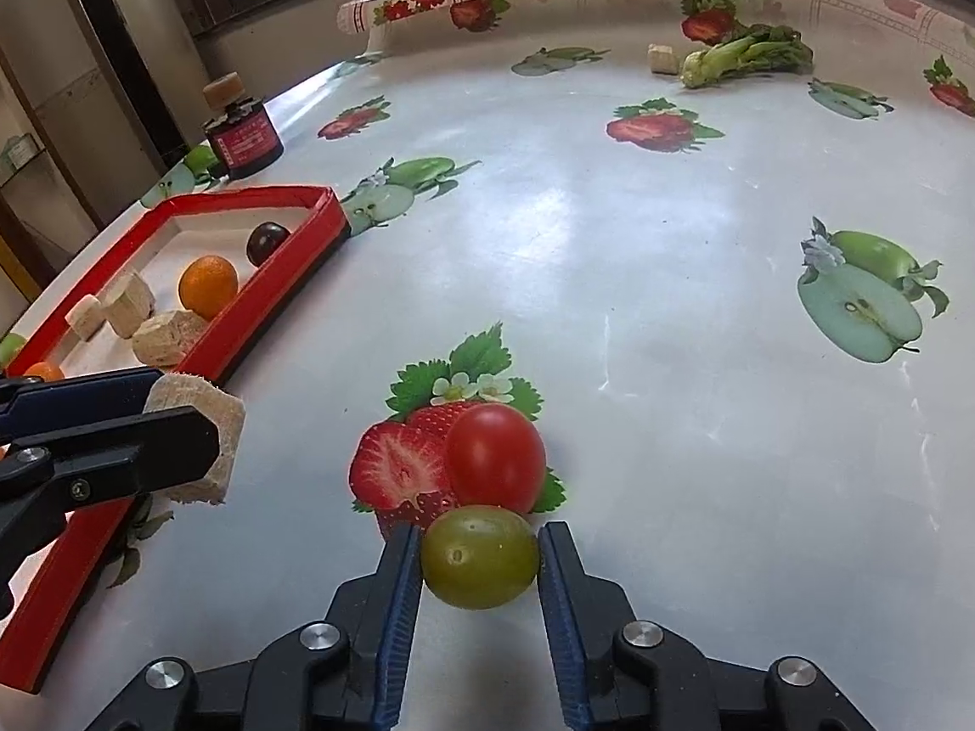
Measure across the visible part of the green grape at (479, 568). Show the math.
True size ≈ 2.5 cm
Opposite edges: (479, 506), (479, 610)
Size in pixels = 610 - 506 = 104 px
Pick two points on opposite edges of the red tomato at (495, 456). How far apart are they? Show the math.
True size ≈ 2.9 cm
Opposite edges: (446, 447), (546, 466)
Size in pixels = √((546 - 446)² + (466 - 447)²) = 102 px
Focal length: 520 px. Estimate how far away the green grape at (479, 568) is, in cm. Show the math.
Distance from the camera = focal length · true size / size in pixels = 520 · 2.5 / 104 = 12.5 cm
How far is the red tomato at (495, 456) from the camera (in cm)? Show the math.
Distance from the camera = focal length · true size / size in pixels = 520 · 2.9 / 102 = 14.8 cm
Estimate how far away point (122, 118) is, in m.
1.548
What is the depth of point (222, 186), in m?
0.403
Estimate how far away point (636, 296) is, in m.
0.200
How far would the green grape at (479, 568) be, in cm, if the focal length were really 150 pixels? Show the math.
Distance from the camera = focal length · true size / size in pixels = 150 · 2.5 / 104 = 3.6 cm
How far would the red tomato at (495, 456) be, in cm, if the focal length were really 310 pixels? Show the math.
Distance from the camera = focal length · true size / size in pixels = 310 · 2.9 / 102 = 8.8 cm
